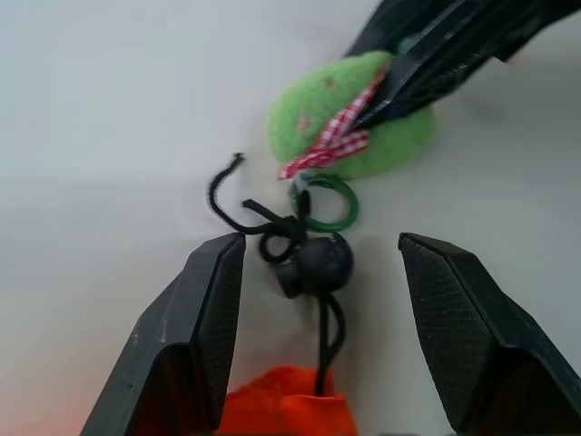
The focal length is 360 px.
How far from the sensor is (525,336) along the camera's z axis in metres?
0.061

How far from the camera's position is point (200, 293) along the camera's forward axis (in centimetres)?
6.9

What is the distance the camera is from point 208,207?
11.1 centimetres

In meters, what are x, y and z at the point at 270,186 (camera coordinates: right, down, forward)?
(-0.006, -0.011, 0.119)

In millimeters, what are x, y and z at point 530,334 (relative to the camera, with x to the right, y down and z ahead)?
(41, 20, 61)

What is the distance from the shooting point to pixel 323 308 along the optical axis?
0.099m

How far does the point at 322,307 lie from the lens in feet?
0.324

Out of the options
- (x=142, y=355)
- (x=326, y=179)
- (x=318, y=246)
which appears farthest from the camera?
(x=326, y=179)

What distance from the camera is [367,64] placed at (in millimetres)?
112

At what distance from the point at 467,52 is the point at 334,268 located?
0.253 ft

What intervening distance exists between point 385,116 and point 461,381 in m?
0.079

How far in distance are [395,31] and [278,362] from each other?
0.110 metres

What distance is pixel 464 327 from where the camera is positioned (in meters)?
0.069

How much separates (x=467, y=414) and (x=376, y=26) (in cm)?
11.8

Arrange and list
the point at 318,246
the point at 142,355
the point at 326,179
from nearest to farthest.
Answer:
the point at 142,355, the point at 318,246, the point at 326,179

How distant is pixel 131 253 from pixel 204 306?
4.3 cm

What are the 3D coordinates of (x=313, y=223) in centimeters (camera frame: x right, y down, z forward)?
(0.8, 0.1, 11.3)

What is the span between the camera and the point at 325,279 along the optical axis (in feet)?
0.315

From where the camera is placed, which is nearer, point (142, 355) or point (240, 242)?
point (142, 355)

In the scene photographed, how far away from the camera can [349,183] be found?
0.410ft

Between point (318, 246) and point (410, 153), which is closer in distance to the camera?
point (318, 246)

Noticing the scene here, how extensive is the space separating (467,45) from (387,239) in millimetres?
63
